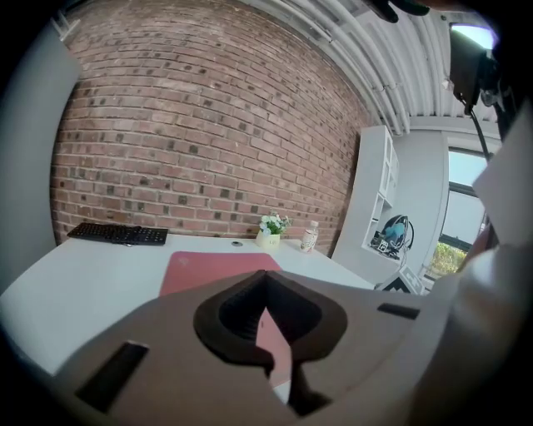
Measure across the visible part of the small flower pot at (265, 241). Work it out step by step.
Real size ≈ 12.6 cm
Edge pixels: (256, 238), (279, 244)
Size in pixels = √((279 - 256)² + (244 - 238)²) = 24 px
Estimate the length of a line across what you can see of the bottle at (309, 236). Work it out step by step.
Real size ≈ 17.0 cm
Edge pixels: (305, 251), (315, 221)
Size in pixels = √((315 - 305)² + (251 - 221)²) = 32 px
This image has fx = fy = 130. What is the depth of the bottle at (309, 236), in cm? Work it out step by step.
Distance from the camera = focal length · real size / size in pixels = 130 · 17.0 / 32 = 69.1 cm
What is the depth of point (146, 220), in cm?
45.2
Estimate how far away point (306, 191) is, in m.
0.86
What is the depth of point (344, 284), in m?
0.41
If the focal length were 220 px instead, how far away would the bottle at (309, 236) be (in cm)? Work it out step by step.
Distance from the camera = focal length · real size / size in pixels = 220 · 17.0 / 32 = 116.9 cm
